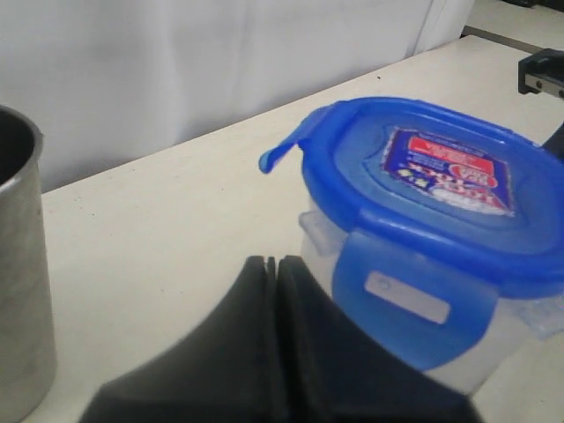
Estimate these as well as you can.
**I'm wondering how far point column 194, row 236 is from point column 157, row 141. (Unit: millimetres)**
~145 mm

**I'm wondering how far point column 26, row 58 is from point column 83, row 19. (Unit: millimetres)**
~52 mm

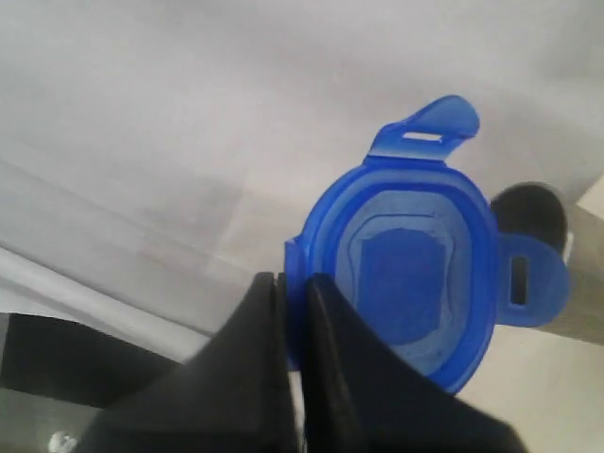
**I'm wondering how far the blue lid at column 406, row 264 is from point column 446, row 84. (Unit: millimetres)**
~276 mm

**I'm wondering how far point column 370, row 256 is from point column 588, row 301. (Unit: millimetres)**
~181 mm

